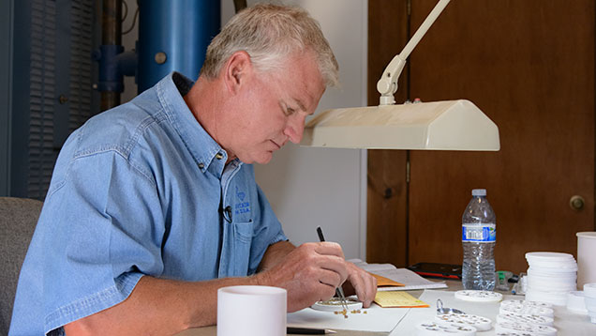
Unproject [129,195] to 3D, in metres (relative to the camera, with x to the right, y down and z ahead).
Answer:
(-0.30, 0.05, 1.15)

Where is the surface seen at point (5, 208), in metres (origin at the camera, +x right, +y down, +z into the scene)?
(-0.66, 0.09, 1.46)

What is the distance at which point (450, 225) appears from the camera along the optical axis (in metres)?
2.91

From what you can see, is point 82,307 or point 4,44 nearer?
point 82,307

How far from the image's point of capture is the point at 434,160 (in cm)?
294

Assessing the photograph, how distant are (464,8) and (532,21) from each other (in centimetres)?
30

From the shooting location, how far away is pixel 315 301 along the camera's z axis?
128 cm

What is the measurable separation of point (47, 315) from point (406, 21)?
2.28 m

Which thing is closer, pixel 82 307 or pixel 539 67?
pixel 82 307

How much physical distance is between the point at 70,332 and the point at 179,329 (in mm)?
182

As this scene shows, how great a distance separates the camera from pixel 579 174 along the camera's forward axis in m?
2.70

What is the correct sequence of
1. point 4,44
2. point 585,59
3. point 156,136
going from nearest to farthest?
point 156,136 < point 4,44 < point 585,59

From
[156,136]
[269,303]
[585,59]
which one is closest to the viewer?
[269,303]

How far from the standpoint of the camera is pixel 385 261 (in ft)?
9.85

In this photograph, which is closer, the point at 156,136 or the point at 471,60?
the point at 156,136

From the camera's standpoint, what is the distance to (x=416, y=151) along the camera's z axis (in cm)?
298

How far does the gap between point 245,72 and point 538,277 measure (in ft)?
2.66

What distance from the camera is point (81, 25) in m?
2.52

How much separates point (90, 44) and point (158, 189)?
1.56 meters

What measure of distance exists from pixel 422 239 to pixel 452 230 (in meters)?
0.15

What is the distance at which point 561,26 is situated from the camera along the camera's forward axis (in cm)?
271

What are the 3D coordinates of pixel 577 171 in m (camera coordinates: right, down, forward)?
(1.16, 0.01, 2.70)

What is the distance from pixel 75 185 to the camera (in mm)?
1132
